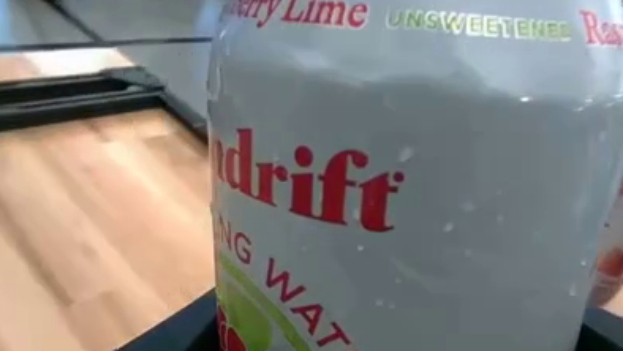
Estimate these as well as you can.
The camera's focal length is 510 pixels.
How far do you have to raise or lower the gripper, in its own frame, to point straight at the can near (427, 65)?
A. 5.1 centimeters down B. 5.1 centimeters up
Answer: B.
